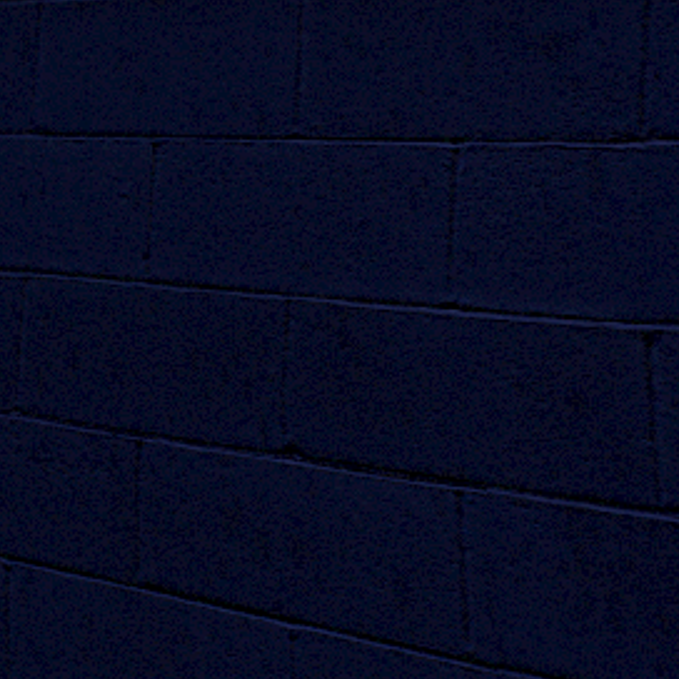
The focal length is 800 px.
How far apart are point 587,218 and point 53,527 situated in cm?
121

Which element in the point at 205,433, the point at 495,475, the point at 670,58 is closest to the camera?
the point at 670,58

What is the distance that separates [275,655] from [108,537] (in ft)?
1.27

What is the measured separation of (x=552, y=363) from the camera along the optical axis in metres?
1.42

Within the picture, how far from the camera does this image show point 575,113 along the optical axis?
1.34 metres

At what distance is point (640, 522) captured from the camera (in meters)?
1.42

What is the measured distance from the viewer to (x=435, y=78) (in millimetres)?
1388

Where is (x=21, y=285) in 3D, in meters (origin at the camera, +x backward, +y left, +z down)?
(-1.66, 0.68, -0.12)

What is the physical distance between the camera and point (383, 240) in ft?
4.77

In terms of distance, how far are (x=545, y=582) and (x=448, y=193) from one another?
0.66 metres

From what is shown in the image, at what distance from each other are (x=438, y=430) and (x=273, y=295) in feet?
1.23

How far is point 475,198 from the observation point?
140cm

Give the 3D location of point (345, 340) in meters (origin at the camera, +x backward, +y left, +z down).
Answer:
(-1.50, -0.01, -0.01)

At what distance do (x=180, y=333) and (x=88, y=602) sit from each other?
58cm

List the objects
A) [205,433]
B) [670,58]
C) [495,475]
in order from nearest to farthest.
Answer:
[670,58] < [495,475] < [205,433]

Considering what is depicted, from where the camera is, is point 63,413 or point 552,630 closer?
point 552,630

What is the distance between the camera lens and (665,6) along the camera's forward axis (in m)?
1.28

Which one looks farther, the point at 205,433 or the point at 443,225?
the point at 205,433

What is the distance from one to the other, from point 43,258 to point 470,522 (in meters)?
0.97

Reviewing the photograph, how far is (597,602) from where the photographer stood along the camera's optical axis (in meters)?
1.46

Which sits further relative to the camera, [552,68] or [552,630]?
[552,630]

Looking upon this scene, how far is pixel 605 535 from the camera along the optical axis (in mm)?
1438

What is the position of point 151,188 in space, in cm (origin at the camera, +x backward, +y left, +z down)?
(-155, 38, -31)
